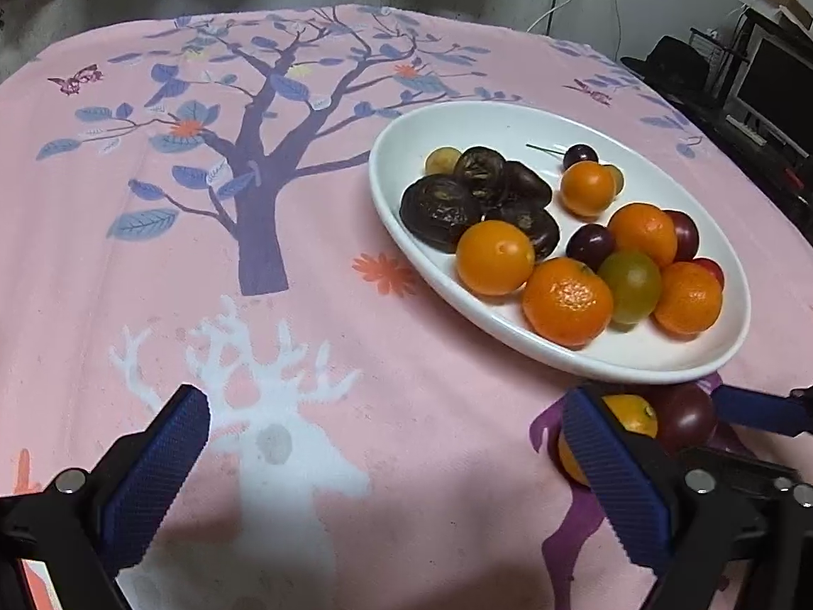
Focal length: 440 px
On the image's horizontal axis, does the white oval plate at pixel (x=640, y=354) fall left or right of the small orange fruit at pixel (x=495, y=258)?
right
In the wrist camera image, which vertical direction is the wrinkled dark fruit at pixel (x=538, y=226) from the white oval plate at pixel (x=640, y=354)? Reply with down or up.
up
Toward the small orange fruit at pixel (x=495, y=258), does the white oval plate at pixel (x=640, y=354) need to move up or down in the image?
up
